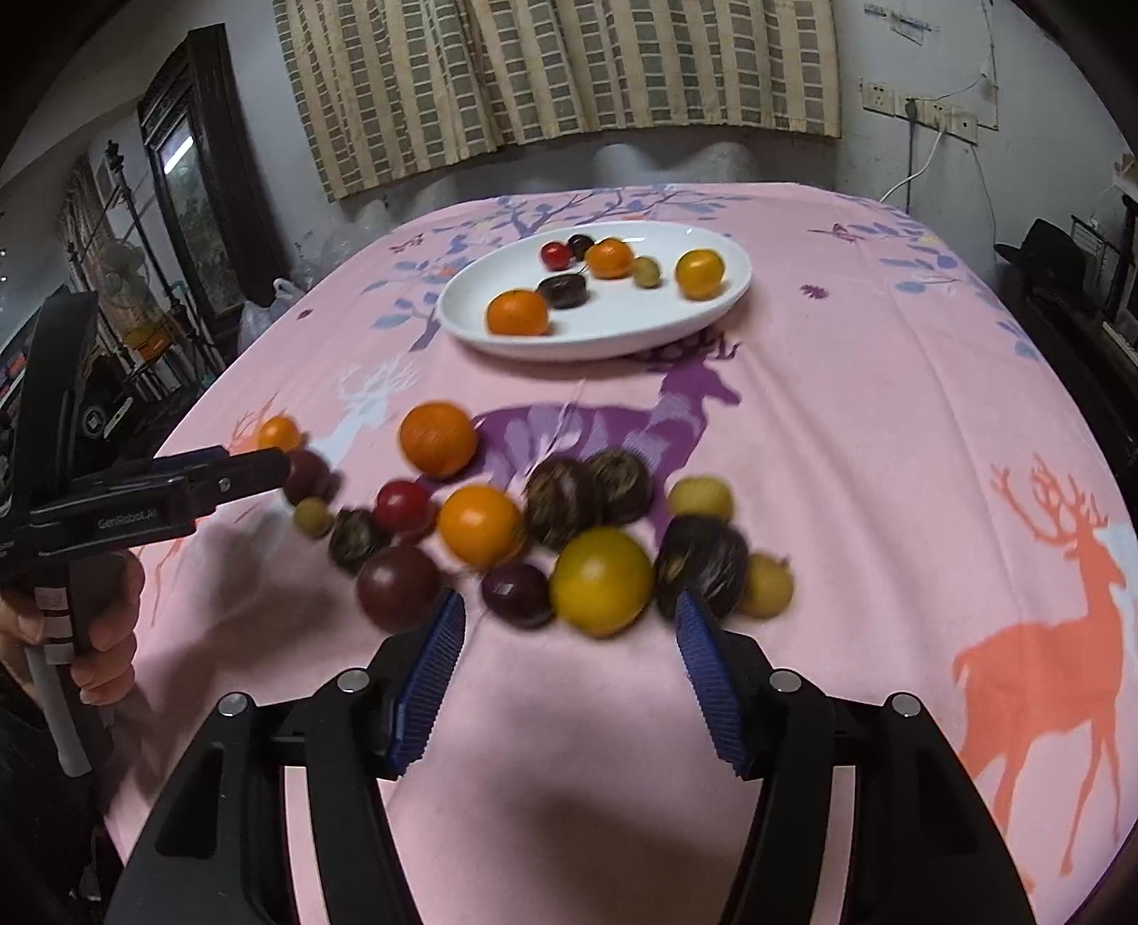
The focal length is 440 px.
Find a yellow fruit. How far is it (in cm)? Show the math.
Pixel: (602, 580)
Edges: (575, 627), (630, 537)
Span in the image = √((630 - 575)² + (627 - 537)²) = 105 px
Physical span ≈ 3.8 cm
Depth = focal length × physical span / span in the image = 440 × 3.8 / 105 = 15.9 cm
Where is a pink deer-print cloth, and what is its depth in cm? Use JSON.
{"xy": [890, 442], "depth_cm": 19.2}
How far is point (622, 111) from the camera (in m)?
0.731
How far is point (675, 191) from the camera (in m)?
0.522
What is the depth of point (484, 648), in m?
0.167
